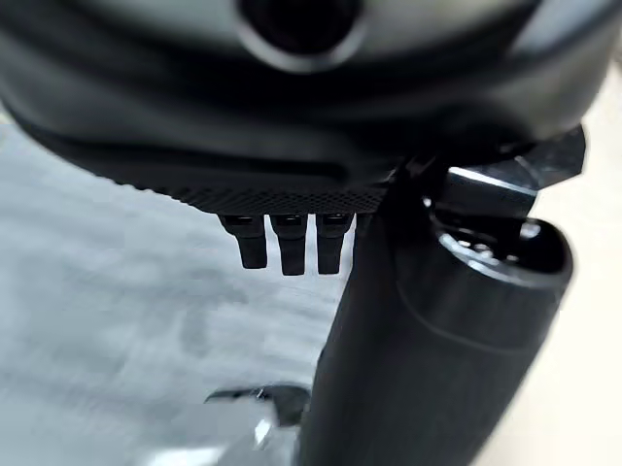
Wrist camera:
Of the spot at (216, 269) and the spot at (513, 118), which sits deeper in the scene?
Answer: the spot at (216, 269)
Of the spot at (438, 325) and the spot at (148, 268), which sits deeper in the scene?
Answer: the spot at (148, 268)
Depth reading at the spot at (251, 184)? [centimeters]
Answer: 7.0 cm
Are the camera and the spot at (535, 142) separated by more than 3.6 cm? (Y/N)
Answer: Y
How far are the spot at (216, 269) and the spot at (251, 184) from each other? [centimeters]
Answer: 59.2 cm
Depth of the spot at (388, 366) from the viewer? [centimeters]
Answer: 7.6 cm
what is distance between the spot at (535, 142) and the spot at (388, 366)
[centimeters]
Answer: 6.3 cm
